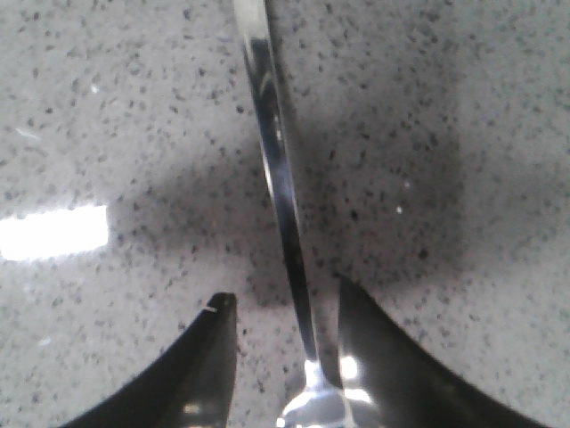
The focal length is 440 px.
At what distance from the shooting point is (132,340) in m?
0.146

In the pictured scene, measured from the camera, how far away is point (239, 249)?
0.141 meters

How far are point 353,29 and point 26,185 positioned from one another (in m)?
0.106

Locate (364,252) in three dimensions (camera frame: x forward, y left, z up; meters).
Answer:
(0.145, -0.027, -0.016)

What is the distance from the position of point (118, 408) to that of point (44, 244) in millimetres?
86

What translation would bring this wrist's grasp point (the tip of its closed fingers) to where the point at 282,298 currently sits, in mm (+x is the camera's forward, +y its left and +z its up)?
(30, 3, 0)

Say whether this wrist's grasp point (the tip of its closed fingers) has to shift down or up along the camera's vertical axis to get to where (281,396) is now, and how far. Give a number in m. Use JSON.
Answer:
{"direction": "down", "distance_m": 0.036}

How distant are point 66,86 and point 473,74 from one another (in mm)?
119

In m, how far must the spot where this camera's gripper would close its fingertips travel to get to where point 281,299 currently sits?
0.030

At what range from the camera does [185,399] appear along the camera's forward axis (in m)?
0.069

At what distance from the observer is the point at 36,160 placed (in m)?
0.129

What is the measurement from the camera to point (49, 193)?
0.432 ft

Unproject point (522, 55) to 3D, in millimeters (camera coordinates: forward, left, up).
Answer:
(134, -72, 45)

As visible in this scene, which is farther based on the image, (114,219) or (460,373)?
(460,373)

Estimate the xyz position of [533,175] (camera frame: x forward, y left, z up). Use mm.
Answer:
(143, -81, 9)

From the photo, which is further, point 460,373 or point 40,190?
point 460,373

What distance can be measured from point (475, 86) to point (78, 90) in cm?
11.7

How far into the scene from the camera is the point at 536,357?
0.161m

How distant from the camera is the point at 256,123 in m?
0.132

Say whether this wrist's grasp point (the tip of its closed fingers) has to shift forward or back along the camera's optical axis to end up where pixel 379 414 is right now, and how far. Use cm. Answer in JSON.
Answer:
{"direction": "back", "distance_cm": 3.8}

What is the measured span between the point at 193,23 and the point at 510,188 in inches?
4.37

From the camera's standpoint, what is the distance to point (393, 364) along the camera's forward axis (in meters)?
0.078

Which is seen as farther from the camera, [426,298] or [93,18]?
[426,298]

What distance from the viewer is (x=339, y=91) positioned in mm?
132
